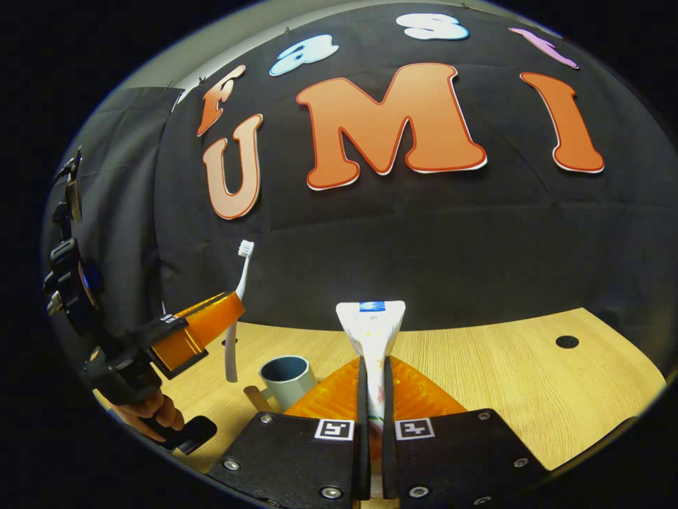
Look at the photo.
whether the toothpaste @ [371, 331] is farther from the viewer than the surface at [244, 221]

no

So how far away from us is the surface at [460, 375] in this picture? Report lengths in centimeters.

Maybe 27.7 centimeters.

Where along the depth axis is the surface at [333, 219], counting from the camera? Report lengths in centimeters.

Depth: 47.2 centimeters.

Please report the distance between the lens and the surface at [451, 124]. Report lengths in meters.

Depth: 0.306 meters.

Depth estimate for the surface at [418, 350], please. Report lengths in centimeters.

I'd estimate 38.8 centimeters.

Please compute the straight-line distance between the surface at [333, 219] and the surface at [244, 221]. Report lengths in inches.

The distance is about 10.8 inches.

